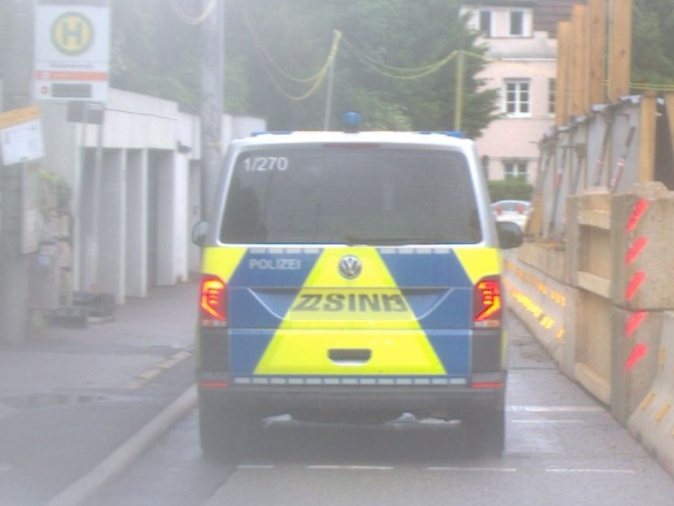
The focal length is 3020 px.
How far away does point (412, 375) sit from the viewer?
17.0 meters

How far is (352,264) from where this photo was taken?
16.8 meters

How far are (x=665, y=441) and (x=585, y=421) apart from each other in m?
1.44

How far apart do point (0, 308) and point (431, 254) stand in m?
11.9

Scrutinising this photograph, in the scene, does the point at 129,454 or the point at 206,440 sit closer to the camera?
the point at 129,454

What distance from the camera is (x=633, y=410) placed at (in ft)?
71.4

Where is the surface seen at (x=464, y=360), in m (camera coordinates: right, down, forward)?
(0.82, 0.68, 19.46)

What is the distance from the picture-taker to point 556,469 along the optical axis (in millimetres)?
16849

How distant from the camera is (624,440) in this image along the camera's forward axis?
19173mm

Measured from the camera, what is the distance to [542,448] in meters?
18.4

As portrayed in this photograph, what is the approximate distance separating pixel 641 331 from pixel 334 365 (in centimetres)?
486

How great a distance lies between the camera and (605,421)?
20570 mm

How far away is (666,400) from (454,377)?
9.65 ft

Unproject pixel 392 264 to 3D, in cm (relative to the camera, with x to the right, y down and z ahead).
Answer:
(31, 6, 1674)

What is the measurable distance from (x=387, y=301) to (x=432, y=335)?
2.27m

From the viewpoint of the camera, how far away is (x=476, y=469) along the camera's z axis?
1681 centimetres

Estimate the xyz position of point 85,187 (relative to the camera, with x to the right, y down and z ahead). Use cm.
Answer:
(-299, -78, 3579)

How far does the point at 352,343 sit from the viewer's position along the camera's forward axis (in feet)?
55.6

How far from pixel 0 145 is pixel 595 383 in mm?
8766

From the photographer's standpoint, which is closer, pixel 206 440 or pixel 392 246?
pixel 392 246
